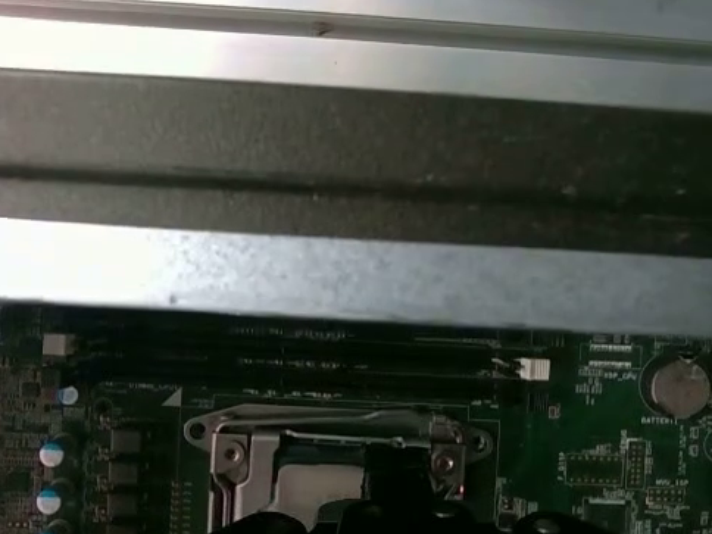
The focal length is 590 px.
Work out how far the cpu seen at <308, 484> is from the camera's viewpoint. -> 7.4 inches
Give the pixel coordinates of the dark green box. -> no dark green box visible
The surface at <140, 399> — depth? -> 7.7 inches
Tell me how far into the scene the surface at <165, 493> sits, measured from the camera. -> 7.7 inches
